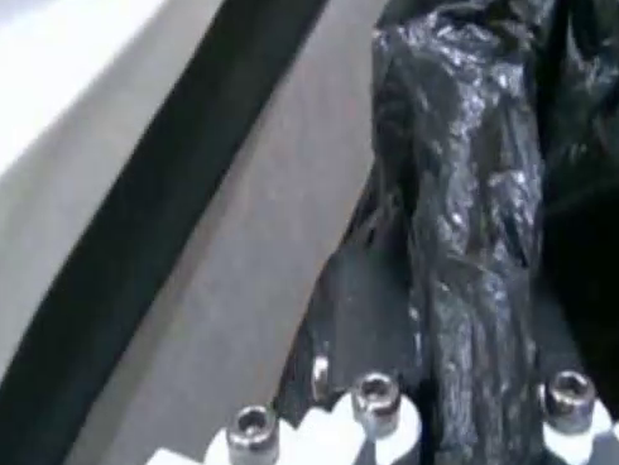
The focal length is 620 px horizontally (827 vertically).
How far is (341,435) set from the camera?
86 mm

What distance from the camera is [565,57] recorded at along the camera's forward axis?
0.407 ft

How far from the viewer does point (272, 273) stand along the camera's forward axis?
425 millimetres

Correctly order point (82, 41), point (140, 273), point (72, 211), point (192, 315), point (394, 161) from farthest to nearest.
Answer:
point (192, 315) → point (140, 273) → point (72, 211) → point (82, 41) → point (394, 161)

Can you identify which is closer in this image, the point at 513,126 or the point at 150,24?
the point at 513,126

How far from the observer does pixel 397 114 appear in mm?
121

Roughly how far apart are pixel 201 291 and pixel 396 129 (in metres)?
0.25

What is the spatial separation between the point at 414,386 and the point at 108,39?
6.09 inches

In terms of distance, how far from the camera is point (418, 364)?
0.10 m

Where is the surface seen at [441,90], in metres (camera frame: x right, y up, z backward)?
(0.025, 0.020, -0.113)

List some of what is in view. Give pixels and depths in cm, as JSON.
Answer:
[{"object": "black bag", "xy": [478, 214], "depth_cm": 10.4}]

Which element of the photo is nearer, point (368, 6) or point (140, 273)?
point (140, 273)

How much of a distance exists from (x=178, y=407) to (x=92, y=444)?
71 mm

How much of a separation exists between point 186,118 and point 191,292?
0.253ft

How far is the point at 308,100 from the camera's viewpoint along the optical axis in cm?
41.5

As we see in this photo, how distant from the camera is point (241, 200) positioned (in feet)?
1.23

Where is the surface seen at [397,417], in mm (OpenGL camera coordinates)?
(14, -21, -94)

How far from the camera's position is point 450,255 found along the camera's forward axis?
0.332ft
